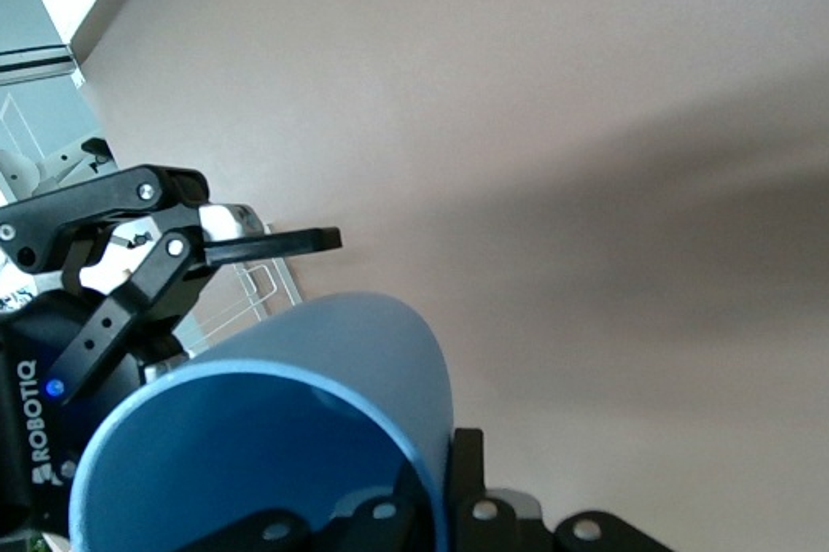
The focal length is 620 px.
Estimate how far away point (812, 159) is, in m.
0.375
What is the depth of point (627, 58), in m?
0.424
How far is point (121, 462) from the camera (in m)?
0.141
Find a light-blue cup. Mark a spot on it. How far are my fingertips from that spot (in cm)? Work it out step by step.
Where the fingertips would meet: at (452, 465), depth ~ 16.4 cm
Light-blue cup: at (303, 414), depth ~ 21.6 cm
Forward = object depth - fingertip depth = 21.6 - 16.4 = 5.2 cm
Right of the fingertips ~ -5.6 cm
Down from the fingertips ~ 0.1 cm
Distance = sqrt(forward**2 + right**2 + down**2) = sqrt(5.2**2 + (-5.6)**2 + 0.1**2) = 7.6 cm
